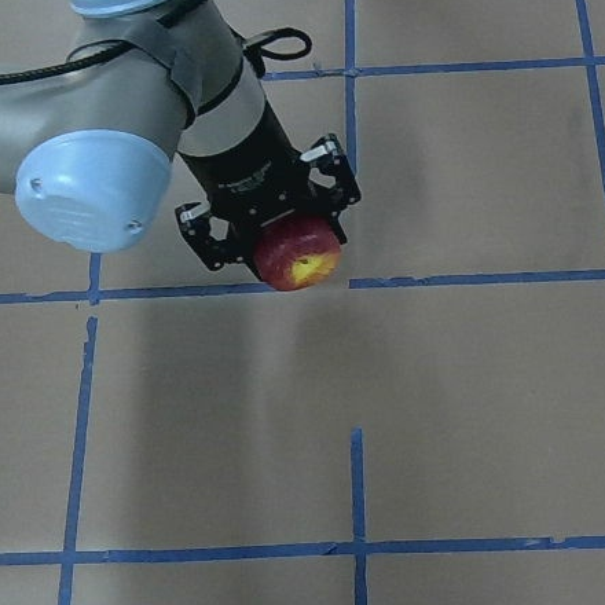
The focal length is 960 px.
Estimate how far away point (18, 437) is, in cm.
83.9
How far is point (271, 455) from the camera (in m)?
0.825
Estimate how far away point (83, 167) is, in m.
0.506
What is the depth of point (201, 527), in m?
0.799
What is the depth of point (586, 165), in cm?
92.4
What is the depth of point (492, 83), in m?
0.964
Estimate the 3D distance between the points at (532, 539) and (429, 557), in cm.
8.5
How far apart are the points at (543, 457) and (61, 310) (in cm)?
45.6
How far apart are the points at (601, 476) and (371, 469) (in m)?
0.191
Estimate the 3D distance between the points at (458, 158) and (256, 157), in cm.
31.6
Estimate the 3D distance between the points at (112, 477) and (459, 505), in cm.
29.7
